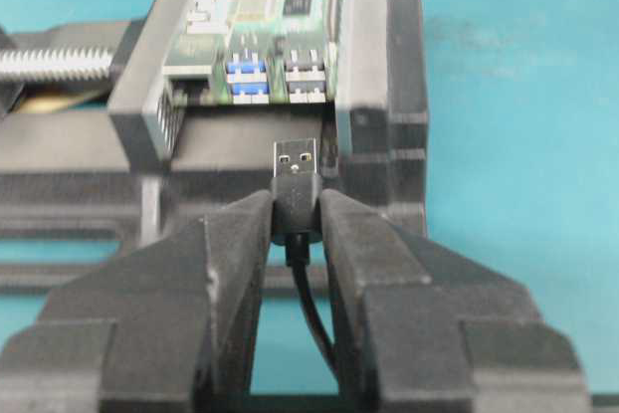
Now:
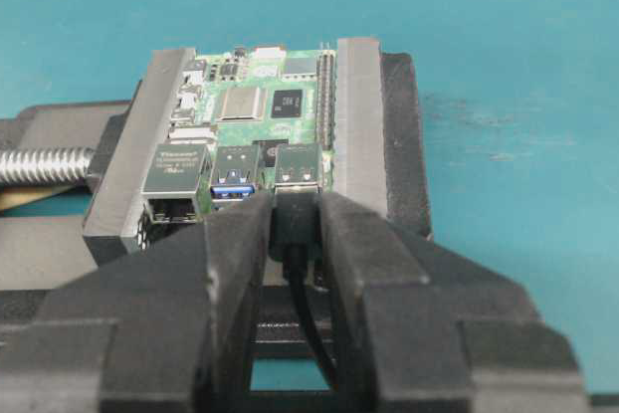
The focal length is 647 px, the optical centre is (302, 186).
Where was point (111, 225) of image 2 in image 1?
[134, 102]
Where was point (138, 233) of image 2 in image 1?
[159, 109]
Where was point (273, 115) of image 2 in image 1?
[283, 15]
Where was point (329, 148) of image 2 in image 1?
[336, 41]
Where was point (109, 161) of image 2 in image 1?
[131, 54]
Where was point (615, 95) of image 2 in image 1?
[613, 17]
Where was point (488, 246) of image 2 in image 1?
[483, 146]
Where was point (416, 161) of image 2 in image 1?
[416, 55]
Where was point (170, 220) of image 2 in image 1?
[188, 102]
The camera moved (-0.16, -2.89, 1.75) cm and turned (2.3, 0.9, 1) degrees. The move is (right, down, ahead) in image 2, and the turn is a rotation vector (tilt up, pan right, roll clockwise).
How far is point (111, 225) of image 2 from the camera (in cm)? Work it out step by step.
In image 1: (134, 102)
Lens distortion: small
Without the rotation = (134, 102) rotated by (-2.3, -0.9, -1) degrees = (123, 131)
Shift in y = 131 - 225 = -94 px
Pixels from centre = 131 - 186 = -55 px
Depth = (focal length * move down - pixels from centre * move ahead) / shift = (647 * (-2.89) - (-55) * 1.75) / (-94) = (-1869.83 - (-96.25)) / (-94) = -1773.58 / (-94) = 18.9 cm
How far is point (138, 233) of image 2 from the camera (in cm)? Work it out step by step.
In image 1: (159, 109)
Lens distortion: small
Without the rotation = (159, 109) rotated by (-2.3, -0.9, -1) degrees = (148, 138)
Shift in y = 138 - 233 = -95 px
Pixels from centre = 138 - 186 = -48 px
Depth = (focal length * move down - pixels from centre * move ahead) / shift = (647 * (-2.89) - (-48) * 1.75) / (-95) = (-1869.83 - (-84)) / (-95) = -1785.83 / (-95) = 18.8 cm
